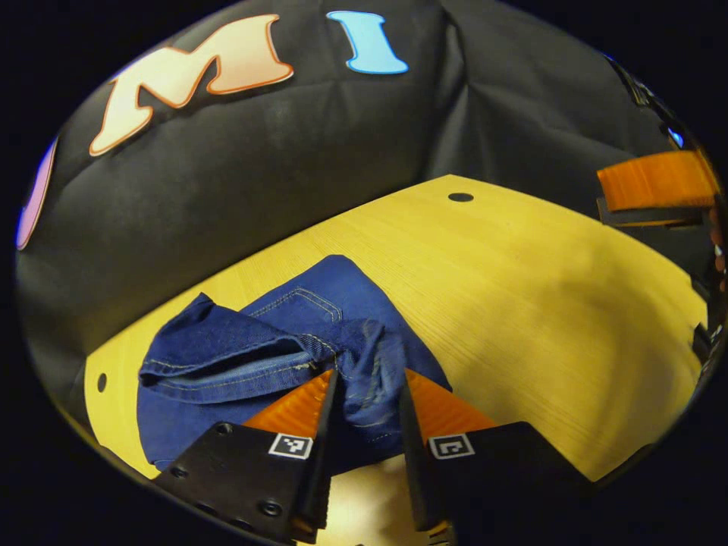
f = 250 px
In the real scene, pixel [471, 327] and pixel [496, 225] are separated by 0.235 m, point to point.
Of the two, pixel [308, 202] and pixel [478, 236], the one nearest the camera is pixel [478, 236].
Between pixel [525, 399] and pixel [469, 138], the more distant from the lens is pixel [469, 138].
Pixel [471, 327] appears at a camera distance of 0.221 m.
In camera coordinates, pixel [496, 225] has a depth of 0.358 m.
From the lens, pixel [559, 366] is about 0.159 m away.
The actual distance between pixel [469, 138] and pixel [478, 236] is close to 0.257 m.
